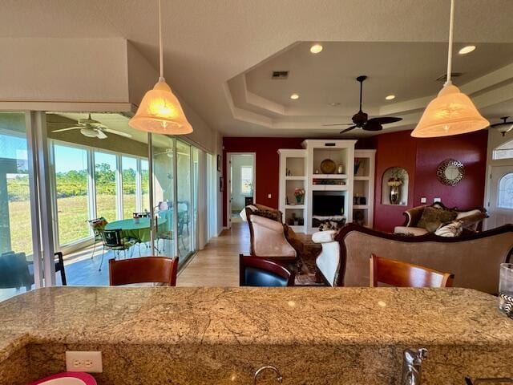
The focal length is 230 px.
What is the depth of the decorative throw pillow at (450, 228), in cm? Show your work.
Opposite edges: (434, 231), (462, 231)
Physical size ~ 30.8 cm
Apparent size = 462 - 434 = 28 px
Distance = focal length * physical size / apparent size = 230 * 30.8 / 28 = 253.0 cm
